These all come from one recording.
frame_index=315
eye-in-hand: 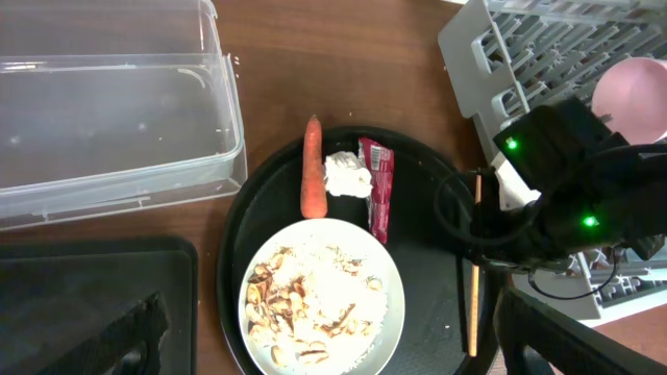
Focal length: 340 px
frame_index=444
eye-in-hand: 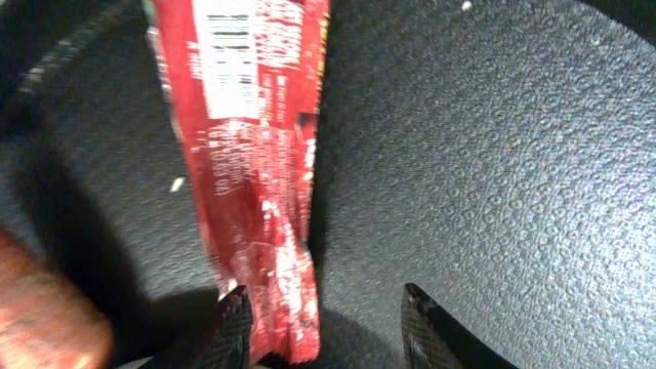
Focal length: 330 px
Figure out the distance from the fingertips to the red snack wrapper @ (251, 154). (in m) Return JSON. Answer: {"answer_m": 0.049}
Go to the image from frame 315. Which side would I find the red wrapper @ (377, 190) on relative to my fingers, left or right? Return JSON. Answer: {"answer": "right"}
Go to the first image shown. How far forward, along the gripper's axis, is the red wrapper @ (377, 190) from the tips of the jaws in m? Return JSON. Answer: {"answer_m": 0.319}
